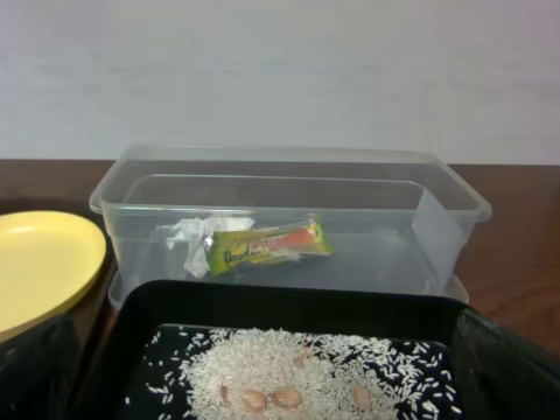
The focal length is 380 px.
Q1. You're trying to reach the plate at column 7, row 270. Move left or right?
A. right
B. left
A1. B.

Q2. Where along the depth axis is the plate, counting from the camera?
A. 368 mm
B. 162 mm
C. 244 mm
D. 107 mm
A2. A.

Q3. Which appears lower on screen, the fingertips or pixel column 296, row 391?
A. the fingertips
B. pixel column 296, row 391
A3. B.

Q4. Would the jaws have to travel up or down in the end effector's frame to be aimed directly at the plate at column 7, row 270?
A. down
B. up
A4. A.

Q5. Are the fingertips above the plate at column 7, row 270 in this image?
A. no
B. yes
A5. A.

